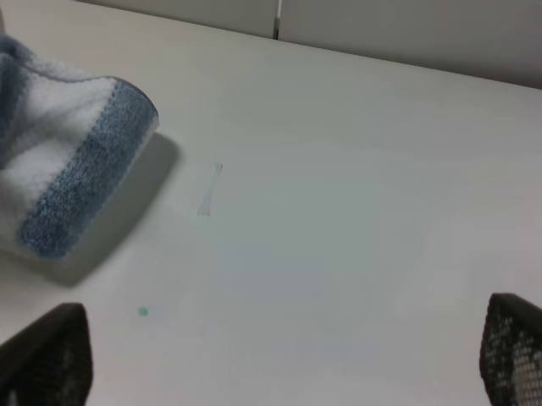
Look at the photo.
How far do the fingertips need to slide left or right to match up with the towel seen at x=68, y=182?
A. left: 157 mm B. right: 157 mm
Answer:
A
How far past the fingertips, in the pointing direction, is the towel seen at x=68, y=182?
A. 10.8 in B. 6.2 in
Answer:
A
